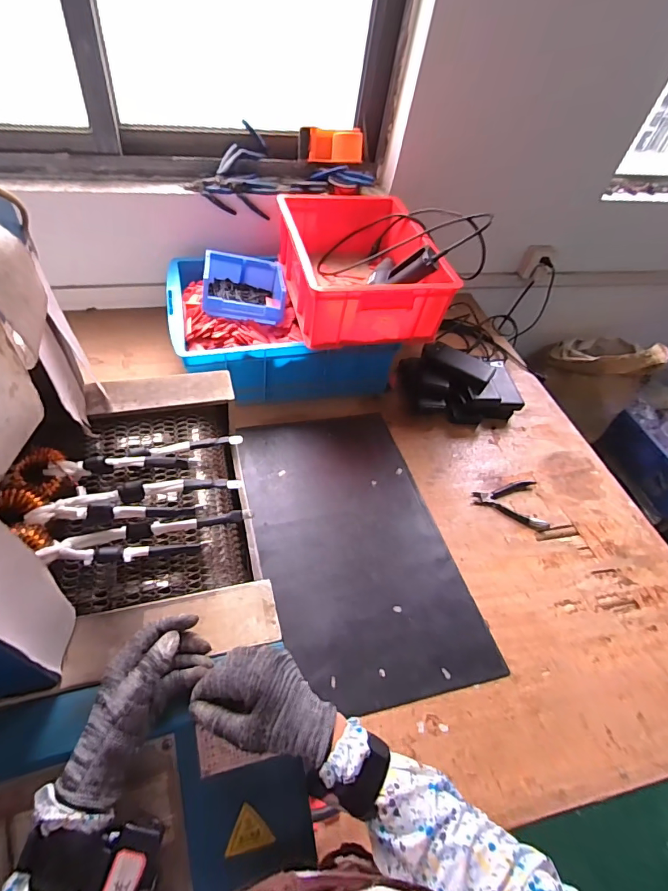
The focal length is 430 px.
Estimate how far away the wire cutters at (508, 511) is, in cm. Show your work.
Edge pixels: (471, 494), (550, 527)
Physical size ~ 17.6 cm
Size in the image = sqrt((550 - 471)**2 + (527 - 494)**2) = 86 px
Depth = focal length * physical size / size in the image = 430 * 17.6 / 86 = 88.0 cm
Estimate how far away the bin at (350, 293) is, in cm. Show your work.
Edge pixels: (285, 281), (462, 281)
Physical size ~ 40.2 cm
Size in the image = 462 - 285 = 177 px
Depth = focal length * physical size / size in the image = 430 * 40.2 / 177 = 97.7 cm
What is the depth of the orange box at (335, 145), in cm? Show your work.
Edge pixels: (298, 145), (364, 146)
Physical size ~ 16.2 cm
Size in the image = sqrt((364 - 298)**2 + (146 - 145)**2) = 66 px
Depth = focal length * physical size / size in the image = 430 * 16.2 / 66 = 105.5 cm
